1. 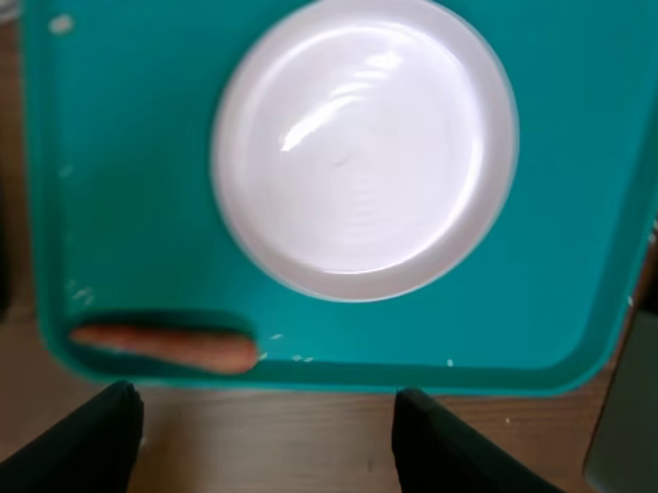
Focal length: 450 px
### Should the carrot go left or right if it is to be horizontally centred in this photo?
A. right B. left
A.

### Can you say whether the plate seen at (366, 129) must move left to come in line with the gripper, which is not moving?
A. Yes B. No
A.

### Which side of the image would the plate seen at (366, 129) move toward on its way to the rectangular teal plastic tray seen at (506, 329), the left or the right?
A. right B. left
A.

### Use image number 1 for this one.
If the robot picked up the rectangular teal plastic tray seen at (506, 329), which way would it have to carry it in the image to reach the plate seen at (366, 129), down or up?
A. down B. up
B.

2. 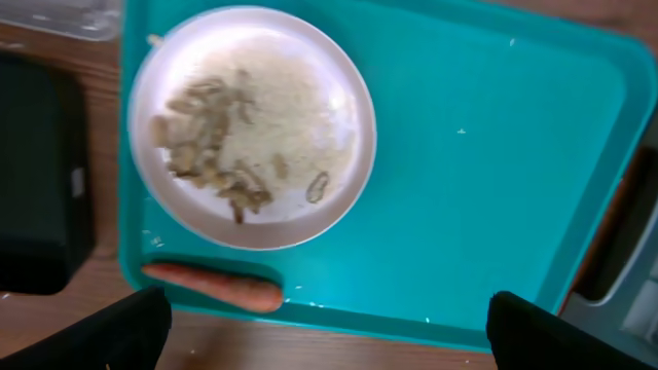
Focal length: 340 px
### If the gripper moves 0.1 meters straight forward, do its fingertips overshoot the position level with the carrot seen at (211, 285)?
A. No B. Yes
A.

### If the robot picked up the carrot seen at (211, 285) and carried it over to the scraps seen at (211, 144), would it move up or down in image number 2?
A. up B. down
A.

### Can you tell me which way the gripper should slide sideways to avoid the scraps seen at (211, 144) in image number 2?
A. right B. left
A.

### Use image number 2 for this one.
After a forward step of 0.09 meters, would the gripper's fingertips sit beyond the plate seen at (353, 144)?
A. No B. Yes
A.

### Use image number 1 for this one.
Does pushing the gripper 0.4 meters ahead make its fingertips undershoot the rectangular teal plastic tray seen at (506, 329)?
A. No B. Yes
A.

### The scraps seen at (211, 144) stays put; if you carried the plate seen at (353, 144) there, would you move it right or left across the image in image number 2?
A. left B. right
A.

